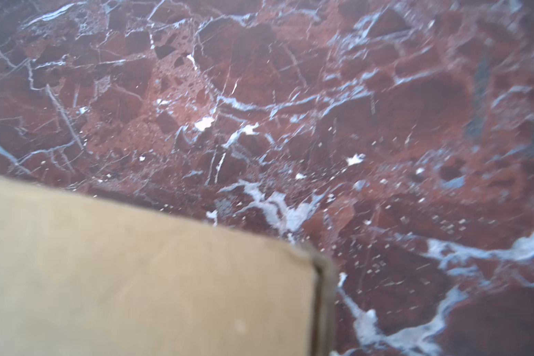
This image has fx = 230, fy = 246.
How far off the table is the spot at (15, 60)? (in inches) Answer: Around 0.0 inches
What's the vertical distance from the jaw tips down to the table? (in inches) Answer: Around 4.0 inches
